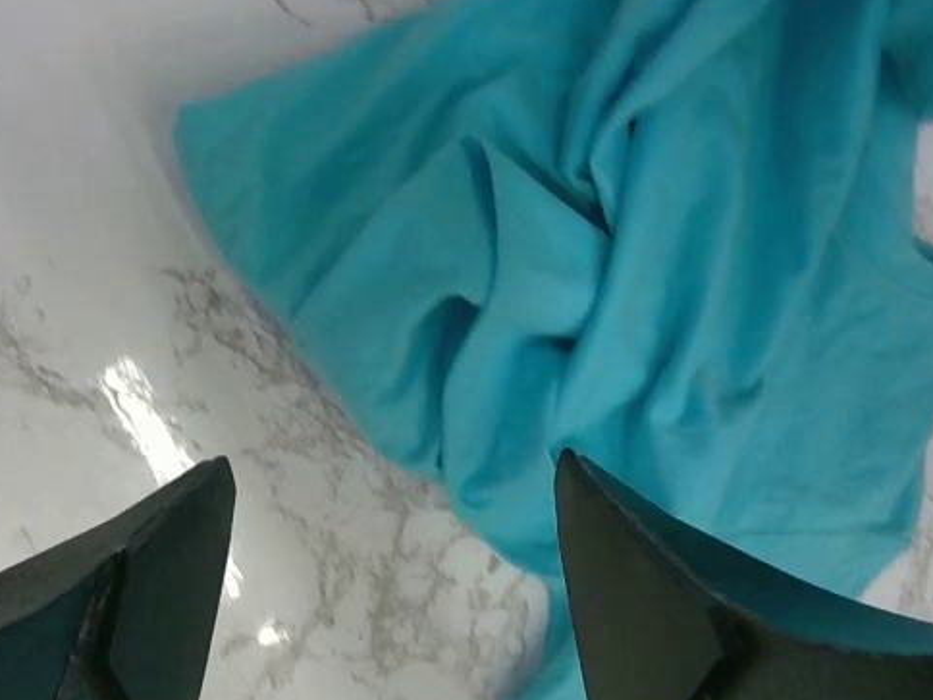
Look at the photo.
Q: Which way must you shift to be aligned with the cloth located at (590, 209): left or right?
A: right
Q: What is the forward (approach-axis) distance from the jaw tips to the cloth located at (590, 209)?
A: 14.4 cm
